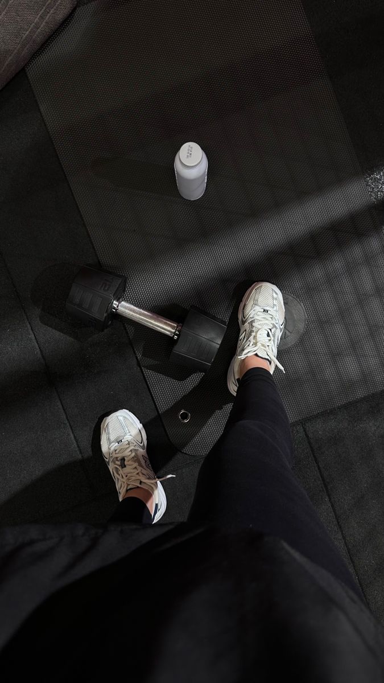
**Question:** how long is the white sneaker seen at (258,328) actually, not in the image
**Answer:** 0.9ft

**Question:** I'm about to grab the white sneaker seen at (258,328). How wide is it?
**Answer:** 0.3ft

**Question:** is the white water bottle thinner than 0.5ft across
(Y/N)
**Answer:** Y

